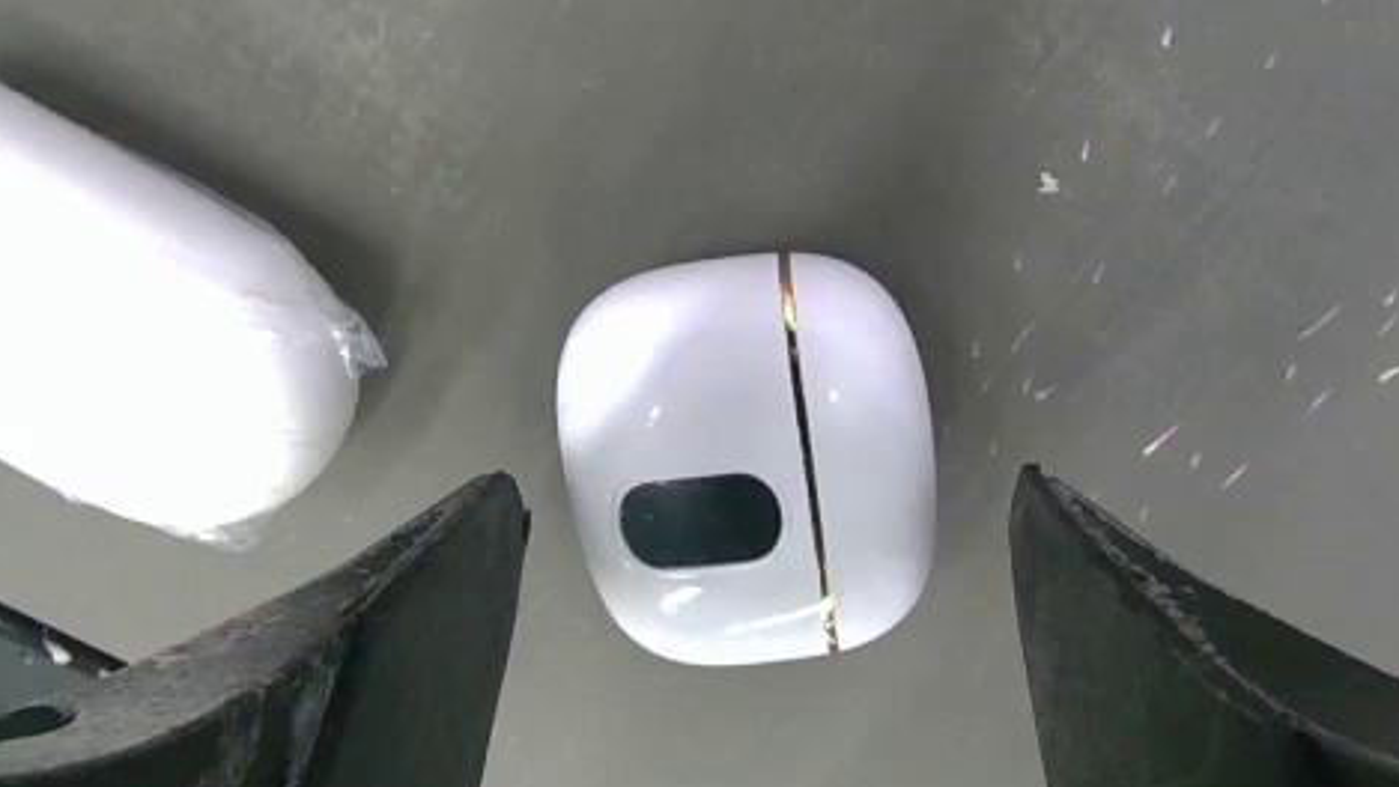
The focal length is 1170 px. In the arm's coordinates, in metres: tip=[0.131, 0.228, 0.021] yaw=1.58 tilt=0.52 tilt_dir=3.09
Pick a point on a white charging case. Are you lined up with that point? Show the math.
White charging case: pixel (747, 442)
Spot straight below the gripper: (767, 498)
Gap right in the image ≈ -0.002 m
Gap up in the image ≈ 0.012 m
Image right, in the arm's axes = (cos(yaw), sin(yaw)) = (cos(1.58), sin(1.58)) = (-0.009, 1.000)
Image up, in the arm's axes = (-sin(yaw), cos(yaw)) = (-1.000, -0.009)
Move = gap right · image right + gap up · image up = -0.002 · (-0.009, 1.000) + 0.012 · (-1.000, -0.009) = (-0.012, -0.002) m
Goal = tip + move = (0.131, 0.228) + (-0.012, -0.002) = (0.119, 0.226) m
Length of the move = √((-0.012)² + (-0.002)²) = 0.012 m
Lined up (within 0.02 m)? 0.012 < 0.02, so yes
